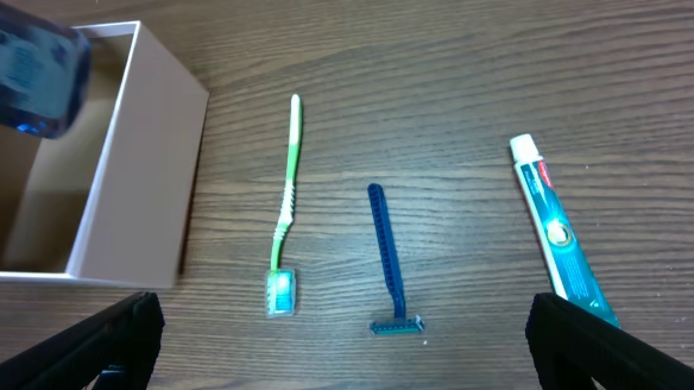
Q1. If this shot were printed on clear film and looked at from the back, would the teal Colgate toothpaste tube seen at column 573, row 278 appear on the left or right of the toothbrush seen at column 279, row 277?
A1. left

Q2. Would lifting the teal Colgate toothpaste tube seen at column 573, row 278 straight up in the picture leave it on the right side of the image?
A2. yes

